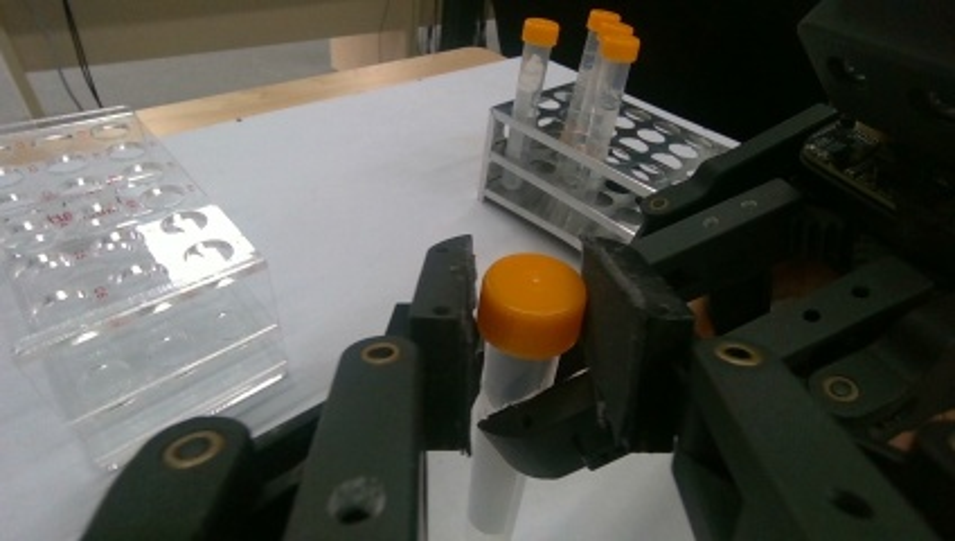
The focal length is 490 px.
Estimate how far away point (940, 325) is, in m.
0.09
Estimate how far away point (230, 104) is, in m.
0.48
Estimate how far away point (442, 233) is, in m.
0.33
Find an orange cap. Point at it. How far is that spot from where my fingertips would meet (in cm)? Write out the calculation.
Where the fingertips would meet: at (518, 302), depth ≈ 11.4 cm
Orange cap: at (532, 300), depth ≈ 9.0 cm
Forward = object depth - fingertip depth = 9.0 - 11.4 = -2.4 cm
Right of the fingertips ≈ 0.1 cm
Down from the fingertips ≈ -0.2 cm
Distance = sqrt(forward^2 + right^2 + down^2) = sqrt((-2.4)^2 + 0.1^2 + (-0.2)^2) = 2.4 cm
